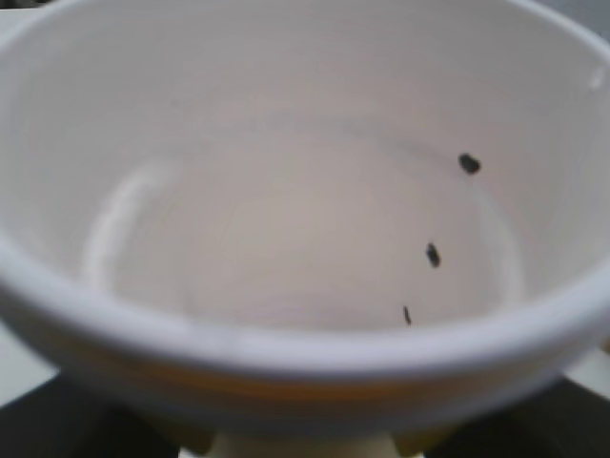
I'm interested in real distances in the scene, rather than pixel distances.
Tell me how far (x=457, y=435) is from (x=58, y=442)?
60 mm

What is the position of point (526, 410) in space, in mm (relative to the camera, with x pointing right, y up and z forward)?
(30, -27, 65)

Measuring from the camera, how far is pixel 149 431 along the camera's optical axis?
70mm

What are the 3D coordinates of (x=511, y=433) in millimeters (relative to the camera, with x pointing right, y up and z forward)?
(26, -29, 61)

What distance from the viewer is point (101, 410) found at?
0.065 meters

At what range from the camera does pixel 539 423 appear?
0.061 metres

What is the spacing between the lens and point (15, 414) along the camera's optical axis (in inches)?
2.48

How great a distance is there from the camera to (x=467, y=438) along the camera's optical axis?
75 millimetres

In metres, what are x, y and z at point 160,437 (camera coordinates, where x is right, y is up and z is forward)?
(-0.023, -0.036, 0.076)

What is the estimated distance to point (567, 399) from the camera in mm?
69

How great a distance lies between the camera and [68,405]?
6.6 cm

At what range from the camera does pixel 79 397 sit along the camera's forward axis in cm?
6.8

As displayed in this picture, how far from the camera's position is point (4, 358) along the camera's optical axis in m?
0.192
